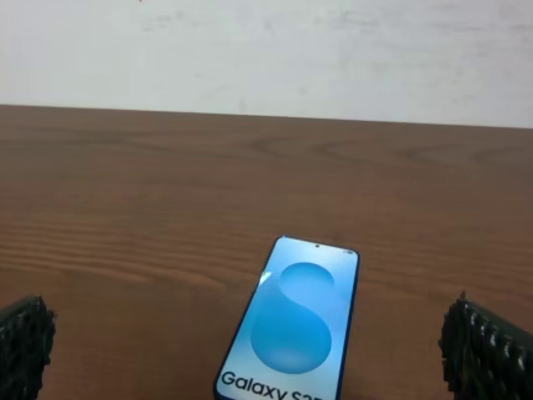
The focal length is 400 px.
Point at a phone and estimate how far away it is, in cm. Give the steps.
Pixel: (281, 364)
Edges: (243, 316), (348, 332)
Apparent size = sqrt((348 - 243)^2 + (332 - 316)^2) = 106 px
Actual size ≈ 7.4 cm
Distance from the camera = focal length * actual size / apparent size = 400 * 7.4 / 106 = 27.9 cm
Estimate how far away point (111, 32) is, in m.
0.569
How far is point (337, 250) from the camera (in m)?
0.346
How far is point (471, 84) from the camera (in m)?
0.569
